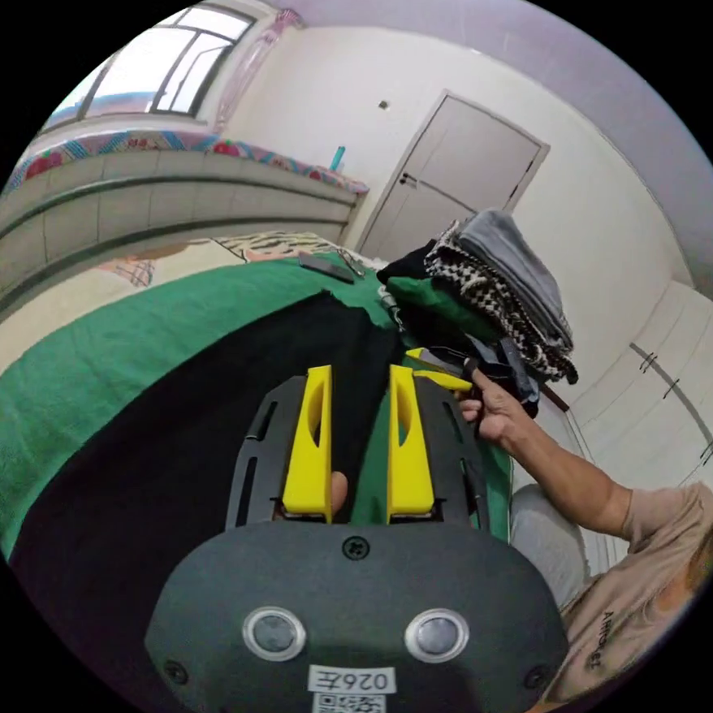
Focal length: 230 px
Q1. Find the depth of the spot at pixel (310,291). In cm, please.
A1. About 54 centimeters.

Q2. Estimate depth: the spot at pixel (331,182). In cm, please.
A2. Roughly 153 centimeters from the viewpoint.

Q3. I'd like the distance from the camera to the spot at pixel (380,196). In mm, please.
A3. Roughly 2042 millimeters.

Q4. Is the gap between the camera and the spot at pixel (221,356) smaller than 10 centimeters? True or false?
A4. False

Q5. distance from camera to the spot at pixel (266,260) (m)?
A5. Around 0.56 meters.

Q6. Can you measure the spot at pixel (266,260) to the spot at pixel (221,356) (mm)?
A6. Looks like 390 millimeters.

